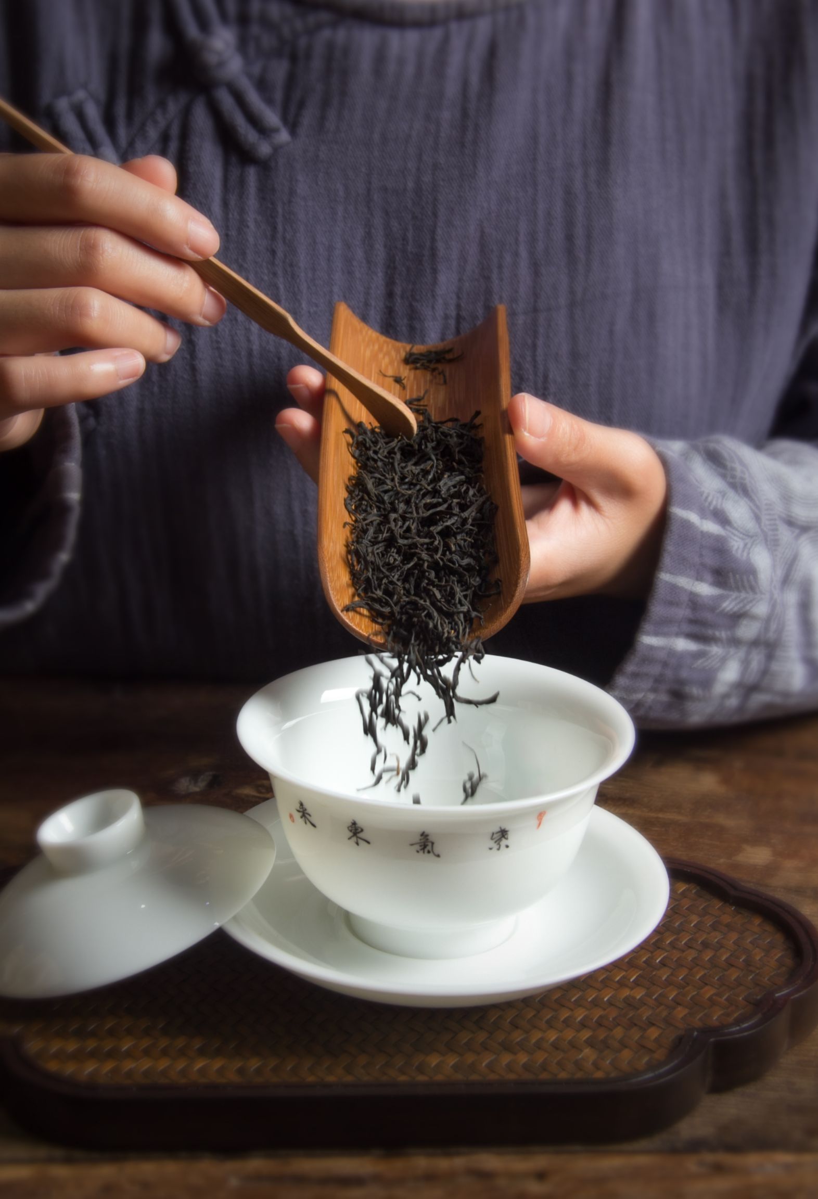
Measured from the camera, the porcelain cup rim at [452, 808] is 26.8 cm away.
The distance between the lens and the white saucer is 29.5 cm.
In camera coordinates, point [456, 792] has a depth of 35.0 cm.
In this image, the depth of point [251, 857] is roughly 30.2 cm.
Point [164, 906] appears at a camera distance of 28.7 cm.
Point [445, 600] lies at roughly 34.1 cm from the camera.
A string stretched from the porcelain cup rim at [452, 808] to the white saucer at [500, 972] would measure 5.4 cm.
